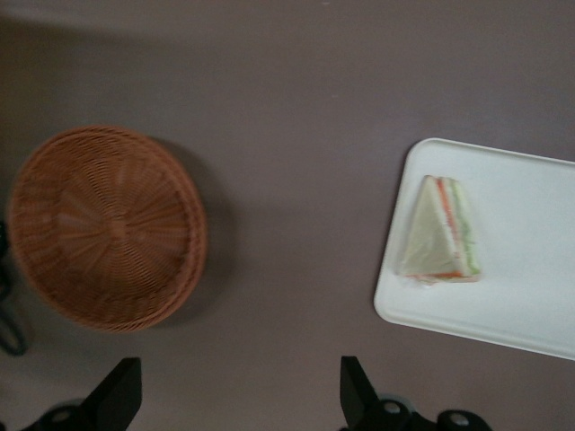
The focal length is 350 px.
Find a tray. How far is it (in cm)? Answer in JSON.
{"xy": [521, 270], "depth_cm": 48.2}
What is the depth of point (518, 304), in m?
0.488
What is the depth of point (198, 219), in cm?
47.1
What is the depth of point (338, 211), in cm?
49.8
